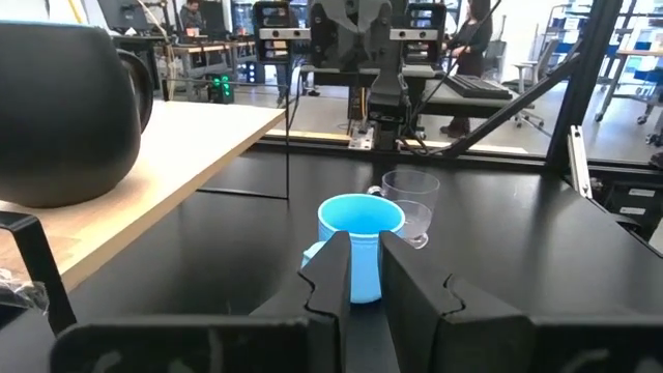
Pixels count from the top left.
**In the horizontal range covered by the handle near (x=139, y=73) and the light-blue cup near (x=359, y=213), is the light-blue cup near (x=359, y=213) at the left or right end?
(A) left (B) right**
(B)

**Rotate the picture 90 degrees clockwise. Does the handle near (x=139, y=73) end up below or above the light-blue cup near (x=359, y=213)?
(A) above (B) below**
(A)

